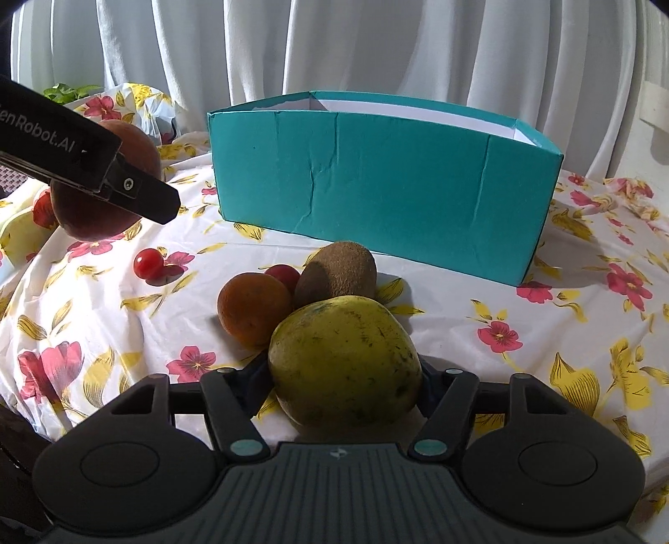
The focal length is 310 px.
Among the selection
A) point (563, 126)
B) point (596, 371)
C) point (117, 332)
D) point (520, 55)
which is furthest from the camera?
point (563, 126)

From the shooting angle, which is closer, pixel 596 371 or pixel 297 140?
pixel 596 371

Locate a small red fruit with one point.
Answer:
(284, 274)

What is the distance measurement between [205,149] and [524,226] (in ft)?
1.68

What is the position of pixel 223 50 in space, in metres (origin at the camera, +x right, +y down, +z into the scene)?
(-0.230, -0.462, 0.466)

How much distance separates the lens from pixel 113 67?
0.45m

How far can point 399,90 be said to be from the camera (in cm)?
49.0

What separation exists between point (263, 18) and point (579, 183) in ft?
2.21

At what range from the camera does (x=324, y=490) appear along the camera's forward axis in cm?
4.5

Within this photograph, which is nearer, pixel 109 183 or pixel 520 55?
pixel 109 183

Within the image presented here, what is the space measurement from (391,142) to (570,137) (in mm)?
569

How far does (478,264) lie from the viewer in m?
0.22

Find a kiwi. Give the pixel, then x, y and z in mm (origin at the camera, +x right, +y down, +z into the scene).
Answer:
[338, 272], at (0, -5, 171)

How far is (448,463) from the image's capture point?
0.172ft

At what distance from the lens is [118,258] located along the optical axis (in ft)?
0.81

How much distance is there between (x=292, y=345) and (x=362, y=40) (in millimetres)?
555

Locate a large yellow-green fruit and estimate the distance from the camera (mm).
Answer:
[342, 356], 95 mm

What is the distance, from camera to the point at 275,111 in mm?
206

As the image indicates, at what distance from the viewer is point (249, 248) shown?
0.25m

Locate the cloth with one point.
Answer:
[522, 335]

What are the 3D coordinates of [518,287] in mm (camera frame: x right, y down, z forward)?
(143, 4, 219)

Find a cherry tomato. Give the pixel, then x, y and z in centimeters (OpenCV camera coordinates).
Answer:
(149, 263), at (-14.9, -1.5, 21.2)
